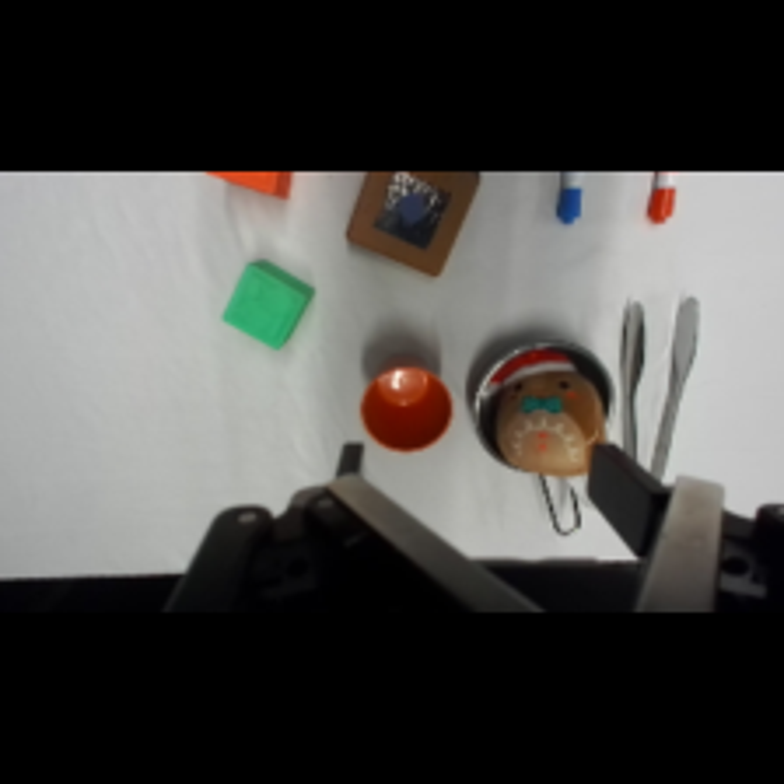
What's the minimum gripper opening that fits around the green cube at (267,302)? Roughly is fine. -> 0.06 metres
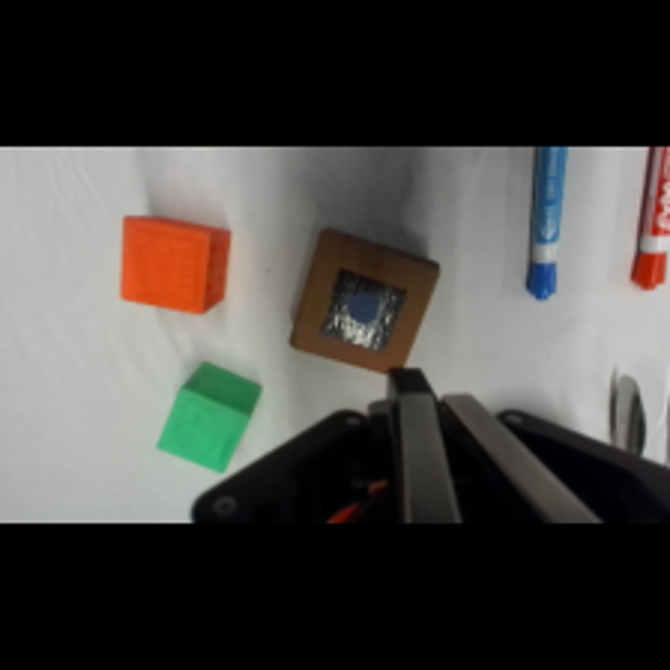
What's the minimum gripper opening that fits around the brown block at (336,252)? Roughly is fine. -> 0.09 metres
